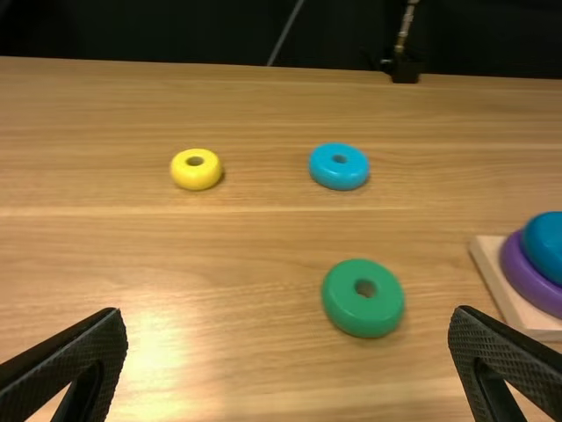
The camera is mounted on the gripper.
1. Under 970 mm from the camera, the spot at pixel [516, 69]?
Yes.
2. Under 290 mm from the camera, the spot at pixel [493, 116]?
No.
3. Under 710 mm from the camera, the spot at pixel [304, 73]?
Yes.
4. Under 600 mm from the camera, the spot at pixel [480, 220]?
Yes.
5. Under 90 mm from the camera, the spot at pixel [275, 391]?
No.
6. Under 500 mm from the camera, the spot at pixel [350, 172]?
Yes.
